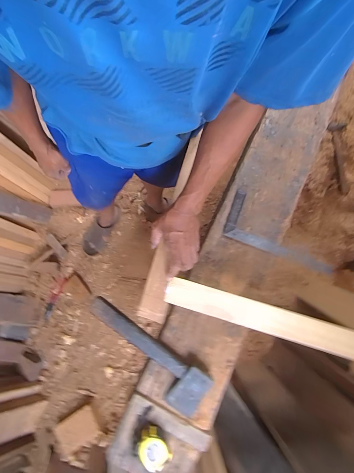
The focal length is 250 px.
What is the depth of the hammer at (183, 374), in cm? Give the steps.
Edge pixels: (91, 309), (206, 394)
True size across the line of sight ≈ 33.7 cm
Apparent size = √((206 - 91)² + (394 - 309)²) = 143 px
Depth = focal length · true size / apparent size = 250 · 33.7 / 143 = 58.9 cm
